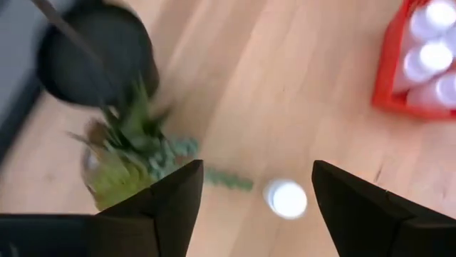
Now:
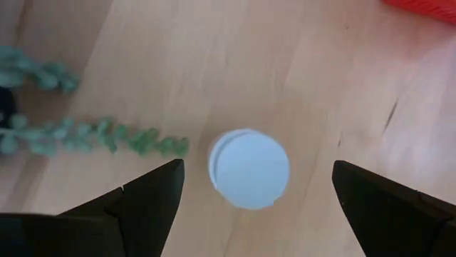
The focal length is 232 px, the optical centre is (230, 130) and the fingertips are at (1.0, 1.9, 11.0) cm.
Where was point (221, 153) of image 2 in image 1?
[275, 192]
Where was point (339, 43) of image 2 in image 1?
[344, 129]
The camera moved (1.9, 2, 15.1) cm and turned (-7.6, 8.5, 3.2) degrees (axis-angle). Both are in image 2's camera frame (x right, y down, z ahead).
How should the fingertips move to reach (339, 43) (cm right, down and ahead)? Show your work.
In image 1: (344, 129)
Lens distortion: small
With the camera's turn undone = (344, 129) rotated by (7.6, -8.5, -3.2) degrees = (304, 94)
Disparity in y = 94 − 43 = 51 px
Pixels from centre = 94 − 130 = -36 px
Depth = (focal length × move down − pixels from centre × move ahead) / disparity = (232 × 2 − (-36) × 15.1) / 51 = (464 − (-543.6)) / 51 = 1007.6 / 51 = 19.8 cm
Right of the camera = (x − centre x) × depth / focal length = (339 − 230) × 19.8 / 232 = 9.3 cm
Down from the camera = (y − centre y) × depth / focal length = (43 − 130) × 19.8 / 232 = -7.4 cm
Offset = (right, down, depth) − fingertips = (9.3, -7.4, 19.8) − (1.0, 1.9, 11.0) = (8.3, -9.3, 8.8) cm
Between the fingers? no
